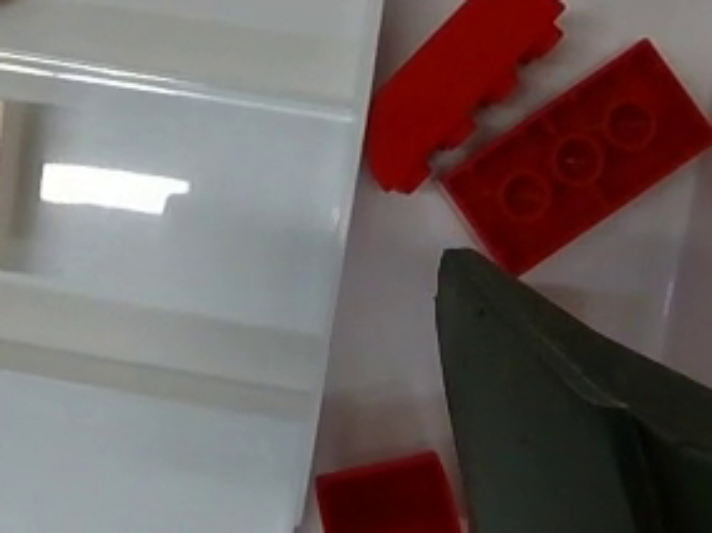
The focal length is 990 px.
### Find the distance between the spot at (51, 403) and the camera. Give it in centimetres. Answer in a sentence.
The spot at (51, 403) sits 27.4 centimetres from the camera.

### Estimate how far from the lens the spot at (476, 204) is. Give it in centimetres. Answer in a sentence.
The depth of the spot at (476, 204) is 25.6 centimetres.

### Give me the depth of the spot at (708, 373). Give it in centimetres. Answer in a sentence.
The camera is separated from the spot at (708, 373) by 25.8 centimetres.

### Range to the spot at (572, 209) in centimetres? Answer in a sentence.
The depth of the spot at (572, 209) is 25.7 centimetres.

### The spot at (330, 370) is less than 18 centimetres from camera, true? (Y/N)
N

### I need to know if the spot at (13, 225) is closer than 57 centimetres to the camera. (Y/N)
Y

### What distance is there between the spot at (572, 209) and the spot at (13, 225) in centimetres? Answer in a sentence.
The estimated distance from the spot at (13, 225) to the spot at (572, 209) is 15.0 centimetres.

